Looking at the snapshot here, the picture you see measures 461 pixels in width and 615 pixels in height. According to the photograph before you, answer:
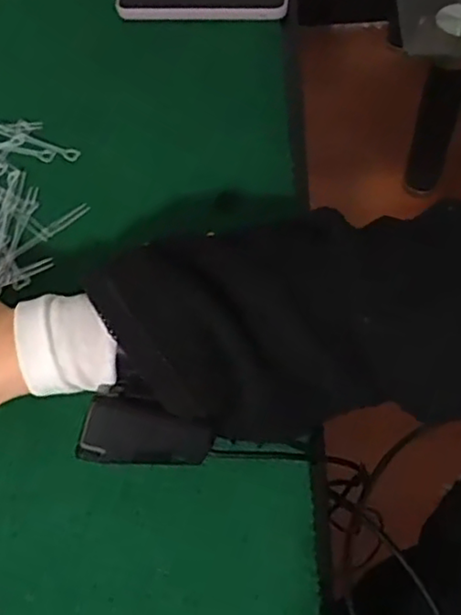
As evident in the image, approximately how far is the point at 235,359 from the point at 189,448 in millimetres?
56

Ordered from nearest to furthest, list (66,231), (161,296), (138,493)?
(161,296) → (138,493) → (66,231)

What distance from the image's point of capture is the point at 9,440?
415 mm

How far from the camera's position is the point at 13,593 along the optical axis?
375 mm

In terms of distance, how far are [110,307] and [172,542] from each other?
0.134 metres

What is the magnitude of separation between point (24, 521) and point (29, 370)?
9.5 cm

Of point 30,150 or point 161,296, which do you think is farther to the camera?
point 30,150

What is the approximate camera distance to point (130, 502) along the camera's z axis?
0.392 m

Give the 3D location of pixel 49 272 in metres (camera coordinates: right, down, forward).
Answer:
(-0.126, -0.025, 0.465)

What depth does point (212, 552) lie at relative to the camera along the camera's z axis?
373 millimetres

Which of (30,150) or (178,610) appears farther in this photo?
(30,150)

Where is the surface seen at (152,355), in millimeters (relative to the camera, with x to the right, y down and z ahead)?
(-40, 24, 347)

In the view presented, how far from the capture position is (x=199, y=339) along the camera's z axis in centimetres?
35.0

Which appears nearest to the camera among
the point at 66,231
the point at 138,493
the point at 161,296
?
the point at 161,296

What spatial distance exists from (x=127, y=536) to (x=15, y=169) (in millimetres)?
291

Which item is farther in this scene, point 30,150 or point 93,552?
point 30,150

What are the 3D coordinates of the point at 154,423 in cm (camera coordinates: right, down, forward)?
(-4.0, 6.1, 36.2)

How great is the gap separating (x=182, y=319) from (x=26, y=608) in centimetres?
17.4

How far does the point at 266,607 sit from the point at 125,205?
0.284 metres

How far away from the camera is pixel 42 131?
0.530 metres

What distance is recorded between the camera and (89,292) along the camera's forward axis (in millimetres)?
372

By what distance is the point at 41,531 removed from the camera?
0.390 metres

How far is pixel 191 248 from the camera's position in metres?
0.373
